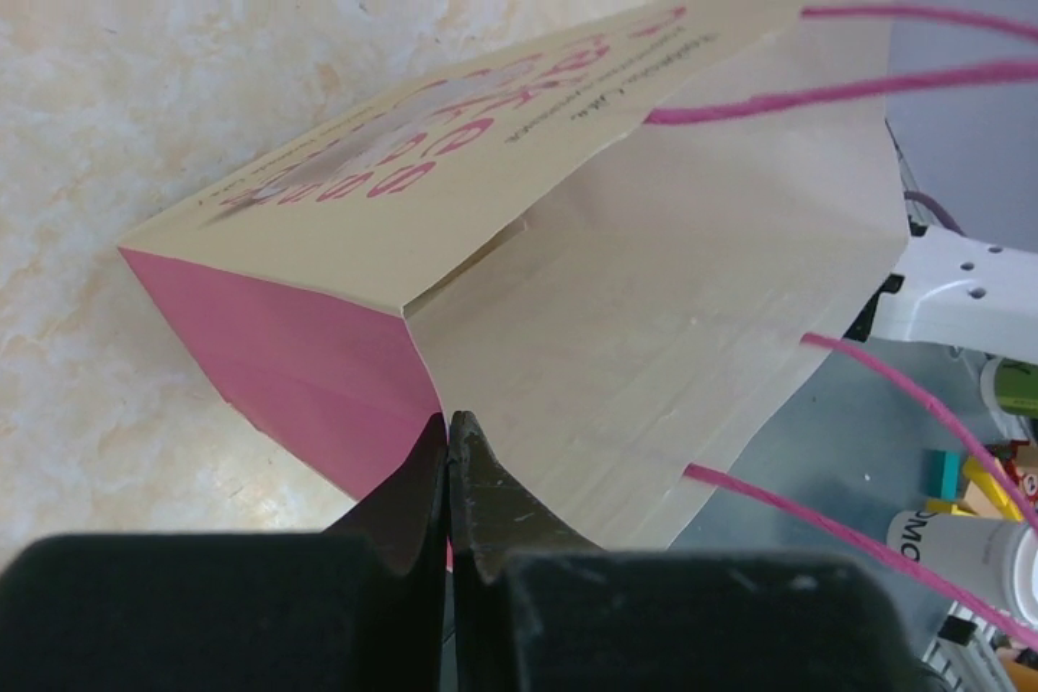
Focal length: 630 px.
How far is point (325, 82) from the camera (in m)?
0.41
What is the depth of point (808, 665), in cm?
2.9
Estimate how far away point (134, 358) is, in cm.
35.6
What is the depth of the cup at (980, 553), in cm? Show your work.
Physical span ≈ 6.8 cm
Edge pixels: (963, 587), (997, 520)
Apparent span = √((997 − 963)² + (587 − 520)²) = 75 px
Distance = focal length × physical span / apparent span = 630 × 6.8 / 75 = 57.1 cm
